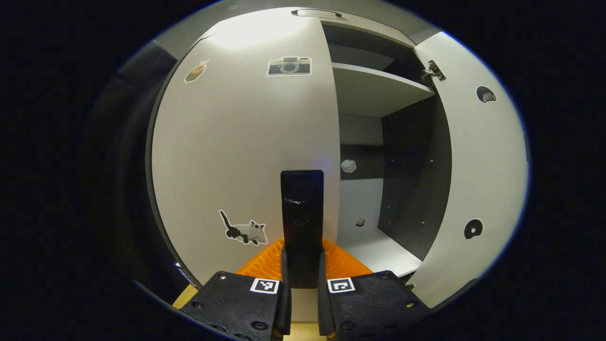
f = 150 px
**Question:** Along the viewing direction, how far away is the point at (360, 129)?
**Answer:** About 417 mm

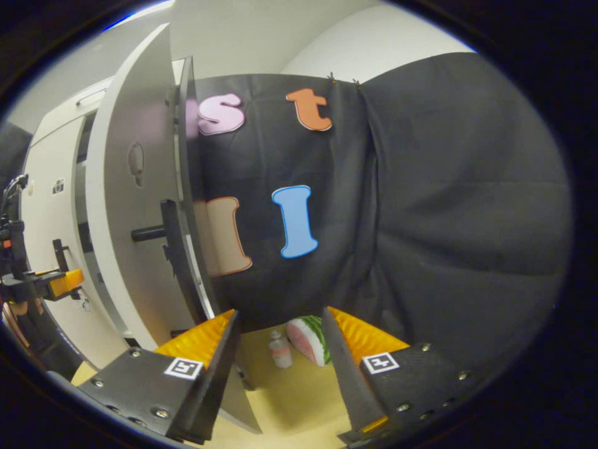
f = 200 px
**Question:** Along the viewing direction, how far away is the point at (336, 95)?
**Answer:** About 750 mm

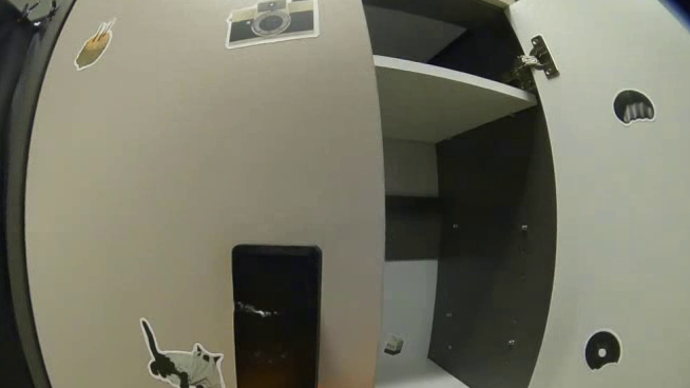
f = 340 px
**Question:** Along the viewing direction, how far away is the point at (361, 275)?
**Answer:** About 131 mm

